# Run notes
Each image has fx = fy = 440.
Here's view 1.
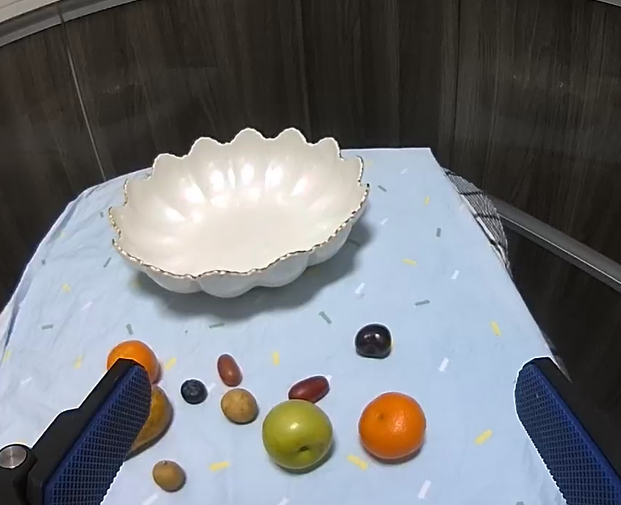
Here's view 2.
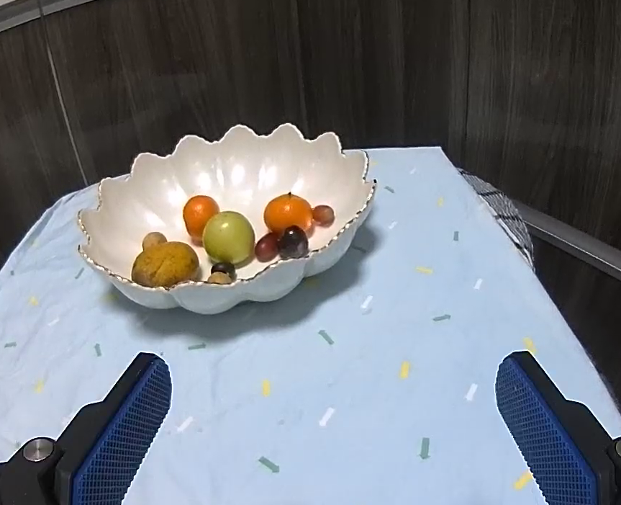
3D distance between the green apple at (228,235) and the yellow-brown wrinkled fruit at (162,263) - 6.4 cm.
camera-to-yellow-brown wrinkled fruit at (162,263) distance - 35.1 cm.
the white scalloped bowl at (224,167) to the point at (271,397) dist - 30.1 cm.
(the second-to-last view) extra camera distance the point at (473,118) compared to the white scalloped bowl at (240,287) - 17.8 cm.
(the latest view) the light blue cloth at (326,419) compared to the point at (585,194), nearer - The light blue cloth at (326,419).
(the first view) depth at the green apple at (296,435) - 26.6 cm.
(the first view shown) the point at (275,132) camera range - 88.2 cm.
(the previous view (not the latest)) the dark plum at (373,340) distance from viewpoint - 34.7 cm.
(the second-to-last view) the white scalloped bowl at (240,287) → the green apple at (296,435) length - 15.5 cm.
